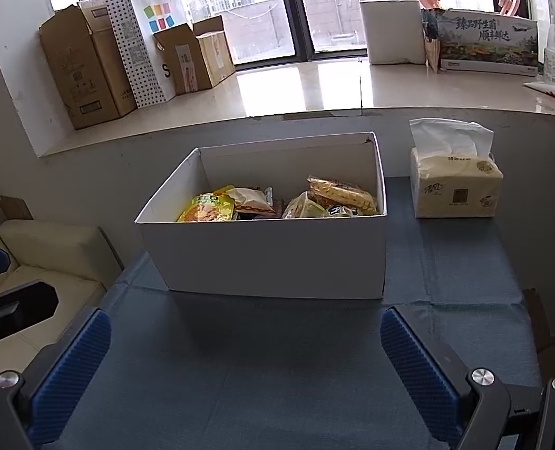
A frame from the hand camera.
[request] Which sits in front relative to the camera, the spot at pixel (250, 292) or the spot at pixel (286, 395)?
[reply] spot at pixel (286, 395)
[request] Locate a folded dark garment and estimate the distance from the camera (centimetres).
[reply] not found
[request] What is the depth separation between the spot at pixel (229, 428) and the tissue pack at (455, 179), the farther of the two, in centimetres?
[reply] 13.7
